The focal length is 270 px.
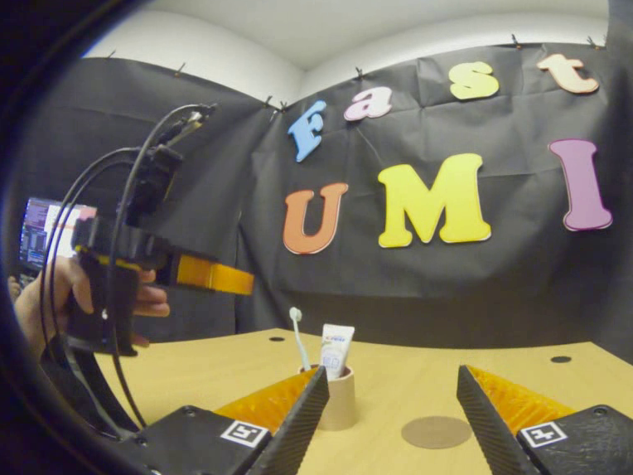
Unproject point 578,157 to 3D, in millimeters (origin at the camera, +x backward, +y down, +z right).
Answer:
(-418, -278, 674)

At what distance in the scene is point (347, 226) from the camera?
929 millimetres

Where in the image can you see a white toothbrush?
[297, 334]

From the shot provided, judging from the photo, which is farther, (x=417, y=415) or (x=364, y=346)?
(x=364, y=346)

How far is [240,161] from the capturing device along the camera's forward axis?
4.718ft

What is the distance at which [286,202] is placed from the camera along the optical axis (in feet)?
3.954

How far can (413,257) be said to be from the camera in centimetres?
73.2

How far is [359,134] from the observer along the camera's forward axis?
1037 mm

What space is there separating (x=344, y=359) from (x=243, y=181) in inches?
50.94

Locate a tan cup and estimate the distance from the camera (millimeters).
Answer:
[341,400], 300 millimeters

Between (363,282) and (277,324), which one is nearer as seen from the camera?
(363,282)

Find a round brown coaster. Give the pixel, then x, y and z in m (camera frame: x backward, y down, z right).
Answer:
(436, 433), at (-0.229, 0.292, 0.130)

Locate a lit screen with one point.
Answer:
(42,231)

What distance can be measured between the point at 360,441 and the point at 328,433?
0.049m

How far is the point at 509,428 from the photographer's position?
0.172 feet

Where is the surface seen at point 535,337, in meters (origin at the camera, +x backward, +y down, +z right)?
(-0.457, 0.296, 0.538)

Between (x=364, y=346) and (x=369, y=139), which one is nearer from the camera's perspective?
(x=364, y=346)

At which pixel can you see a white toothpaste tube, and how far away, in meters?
(337, 349), 0.372 meters

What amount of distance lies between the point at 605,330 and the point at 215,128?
75.59 inches

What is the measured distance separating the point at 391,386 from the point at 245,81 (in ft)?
6.855

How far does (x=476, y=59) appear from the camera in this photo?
2.434ft

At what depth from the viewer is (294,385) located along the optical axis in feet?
0.398
